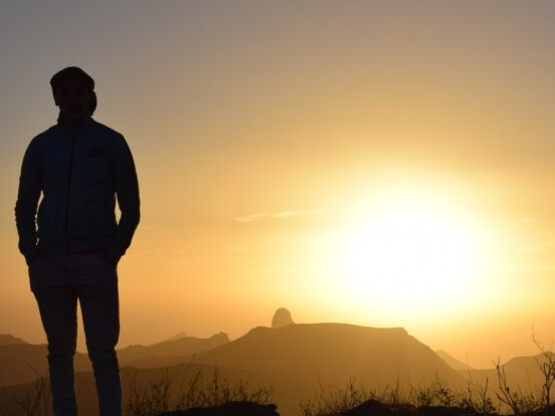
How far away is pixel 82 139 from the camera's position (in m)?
5.88

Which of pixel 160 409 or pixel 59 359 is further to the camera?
pixel 160 409

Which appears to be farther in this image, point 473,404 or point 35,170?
point 473,404

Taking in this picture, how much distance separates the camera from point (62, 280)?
571 centimetres

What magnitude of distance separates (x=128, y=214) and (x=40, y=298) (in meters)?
0.89

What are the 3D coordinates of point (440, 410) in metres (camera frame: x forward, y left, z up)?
(5.79, -1.19, -1.48)

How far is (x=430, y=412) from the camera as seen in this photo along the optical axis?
5.72m

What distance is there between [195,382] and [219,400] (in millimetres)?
624

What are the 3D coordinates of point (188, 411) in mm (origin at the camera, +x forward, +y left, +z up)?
(6604, 734, -1682)

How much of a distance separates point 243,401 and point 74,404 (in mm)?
1442

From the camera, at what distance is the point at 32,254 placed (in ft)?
19.0

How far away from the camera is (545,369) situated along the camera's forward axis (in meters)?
6.62

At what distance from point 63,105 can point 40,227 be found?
0.93m

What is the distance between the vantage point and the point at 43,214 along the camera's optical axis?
582 centimetres

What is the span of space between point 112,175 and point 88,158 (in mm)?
211

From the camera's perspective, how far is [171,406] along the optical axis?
357 inches

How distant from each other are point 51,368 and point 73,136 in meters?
1.73

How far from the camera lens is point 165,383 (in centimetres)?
818

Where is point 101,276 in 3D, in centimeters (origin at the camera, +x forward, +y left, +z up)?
(569, 125, -49)

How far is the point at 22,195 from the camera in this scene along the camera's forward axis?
6.03 meters
